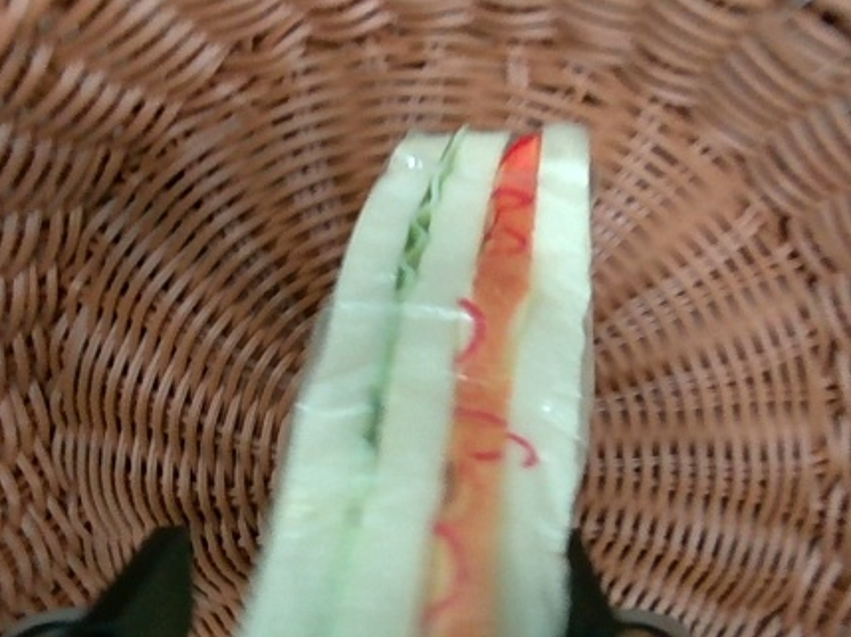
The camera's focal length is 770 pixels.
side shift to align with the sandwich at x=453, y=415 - Right by 1.7 cm
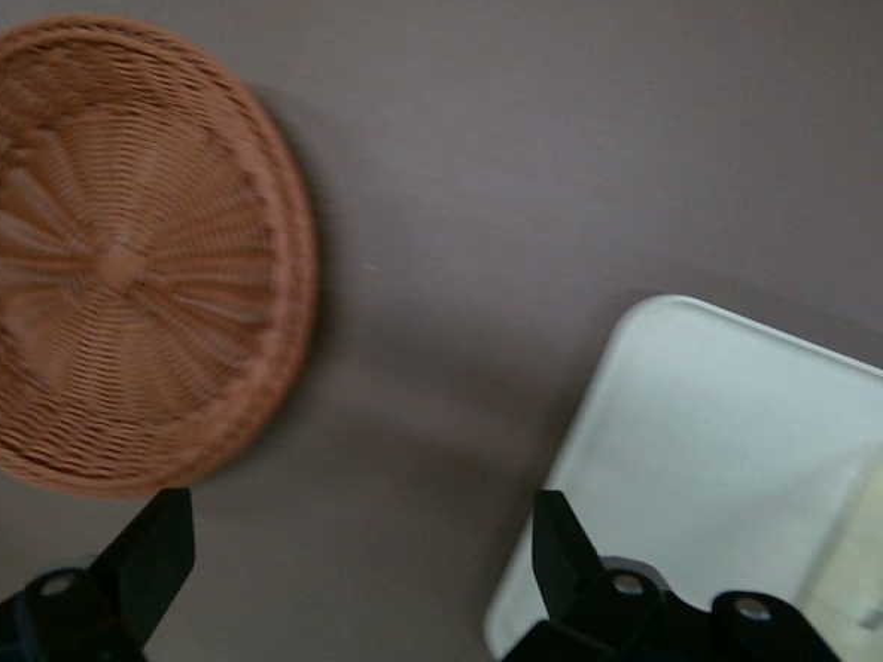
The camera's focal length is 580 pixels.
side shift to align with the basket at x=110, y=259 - Left by 19.2 cm
